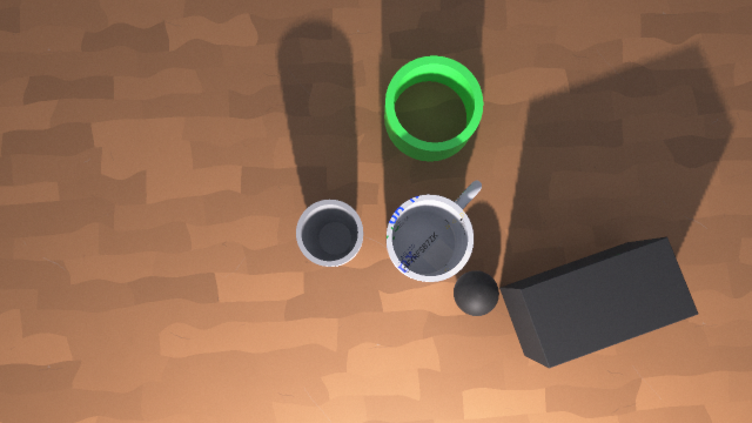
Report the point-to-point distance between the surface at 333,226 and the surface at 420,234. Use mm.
86
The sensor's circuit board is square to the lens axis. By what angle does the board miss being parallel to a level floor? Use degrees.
7
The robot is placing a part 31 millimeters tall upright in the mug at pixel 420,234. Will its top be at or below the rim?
Yep.
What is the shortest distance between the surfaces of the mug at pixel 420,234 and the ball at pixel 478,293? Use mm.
11
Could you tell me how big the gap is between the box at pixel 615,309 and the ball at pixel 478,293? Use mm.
6
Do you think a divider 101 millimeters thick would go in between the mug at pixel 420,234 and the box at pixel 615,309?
Nope.
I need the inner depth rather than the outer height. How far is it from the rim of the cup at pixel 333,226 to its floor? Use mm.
69
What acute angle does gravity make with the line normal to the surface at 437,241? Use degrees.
0
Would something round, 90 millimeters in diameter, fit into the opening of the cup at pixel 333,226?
Nope.
